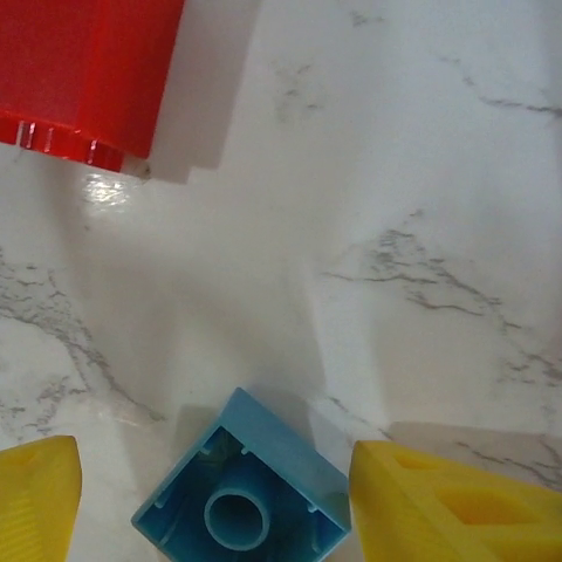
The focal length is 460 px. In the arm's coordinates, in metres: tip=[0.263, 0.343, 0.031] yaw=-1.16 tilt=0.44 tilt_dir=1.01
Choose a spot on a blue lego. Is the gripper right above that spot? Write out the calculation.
Blue lego: pixel (251, 497)
Going straight down, the gripper lands at: (215, 462)
Gap right in the image: about 0.008 m
Gap up in the image: about -0.001 m
Image right, in the arm's axes = (cos(yaw), sin(yaw)) = (cos(-1.16), sin(-1.16)) = (0.399, -0.917)
Image up, in the arm's axes = (-sin(yaw), cos(yaw)) = (0.917, 0.399)
Move = gap right * image right + gap up * image up = 0.008 * (0.399, -0.917) + (-0.001) * (0.917, 0.399) = (0.002, -0.008) m
Goal = tip + move = (0.263, 0.343) + (0.002, -0.008) = (0.265, 0.335) m
Length of the move = sqrt(0.002^2 + (-0.008)^2) = 0.008 m
Lined up (within 0.02 m)? 0.008 < 0.02, so yes
